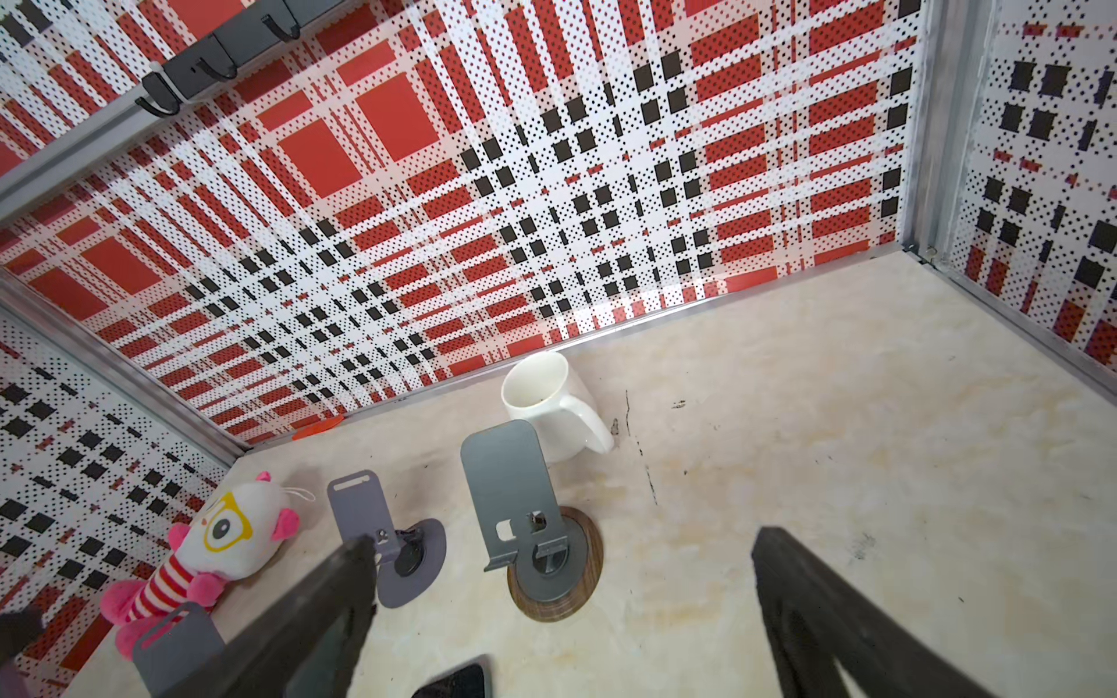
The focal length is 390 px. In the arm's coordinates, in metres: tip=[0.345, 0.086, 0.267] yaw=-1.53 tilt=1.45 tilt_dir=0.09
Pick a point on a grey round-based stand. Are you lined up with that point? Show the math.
Grey round-based stand: pixel (405, 580)
Going straight down, the gripper lands: below the image
Gap right in the image: about -0.278 m
Gap up in the image: about 0.159 m
Image right, in the arm's axes = (cos(yaw), sin(yaw)) = (cos(-1.53), sin(-1.53)) = (0.041, -0.999)
Image up, in the arm's axes = (-sin(yaw), cos(yaw)) = (0.999, 0.041)
Move = gap right * image right + gap up * image up = -0.278 * (0.041, -0.999) + 0.159 * (0.999, 0.041) = (0.147, 0.284) m
Target = tip + move = (0.345, 0.086) + (0.147, 0.284) = (0.492, 0.370) m
Distance to move = sqrt(0.147^2 + 0.284^2) = 0.320 m
Lined up (within 0.02 m)? 0.320 >= 0.02, so no
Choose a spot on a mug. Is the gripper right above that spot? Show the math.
Mug: pixel (576, 430)
Going straight down, the gripper lands: below the image
Gap right in the image: about -0.066 m
Gap up in the image: about 0.244 m
Image right, in the arm's axes = (cos(yaw), sin(yaw)) = (cos(-1.53), sin(-1.53)) = (0.041, -0.999)
Image up, in the arm's axes = (-sin(yaw), cos(yaw)) = (0.999, 0.041)
Move = gap right * image right + gap up * image up = -0.066 * (0.041, -0.999) + 0.244 * (0.999, 0.041) = (0.241, 0.076) m
Target = tip + move = (0.345, 0.086) + (0.241, 0.076) = (0.586, 0.162) m
Distance to move = sqrt(0.241^2 + 0.076^2) = 0.253 m
Lined up (within 0.02 m)? 0.253 >= 0.02, so no
